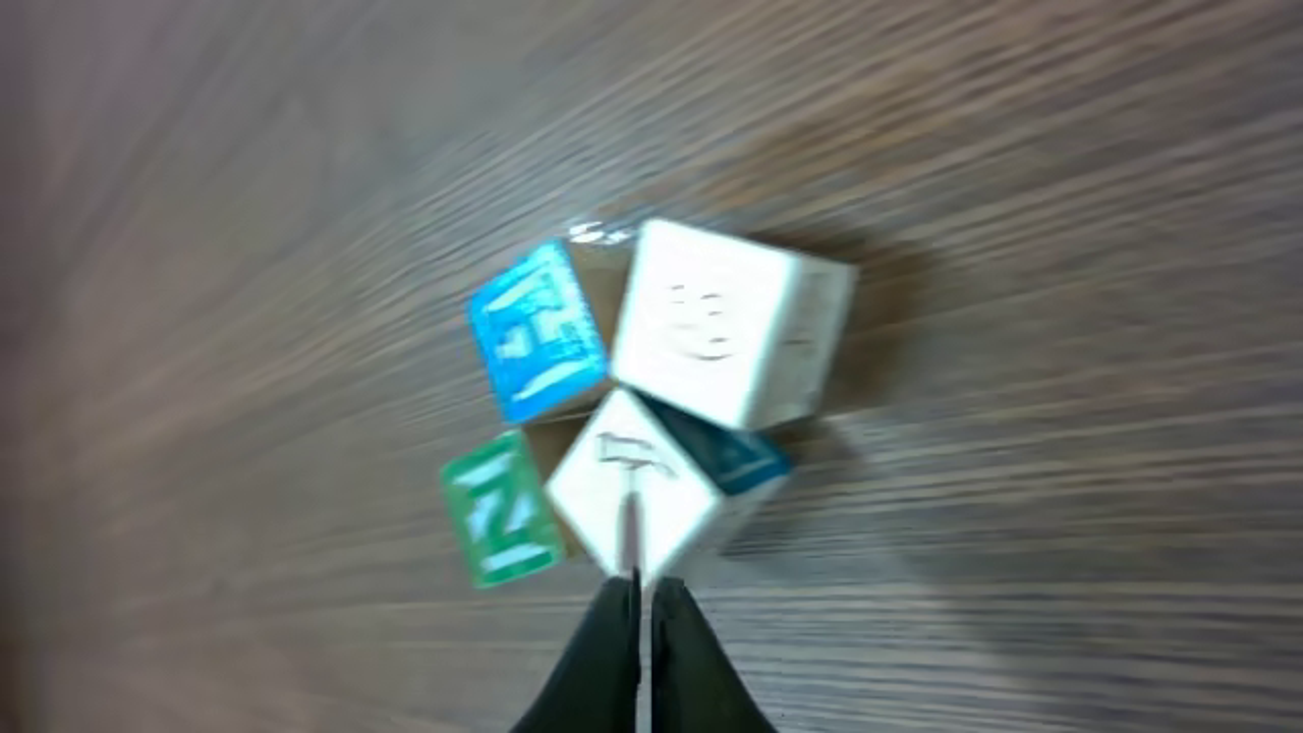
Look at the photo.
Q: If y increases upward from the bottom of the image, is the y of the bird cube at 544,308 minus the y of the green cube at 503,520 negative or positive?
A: positive
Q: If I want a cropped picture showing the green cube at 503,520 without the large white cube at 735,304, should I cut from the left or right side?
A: right
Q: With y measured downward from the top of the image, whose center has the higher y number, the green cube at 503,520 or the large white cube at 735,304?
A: the green cube
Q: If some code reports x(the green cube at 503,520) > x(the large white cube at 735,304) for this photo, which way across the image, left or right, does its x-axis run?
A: left
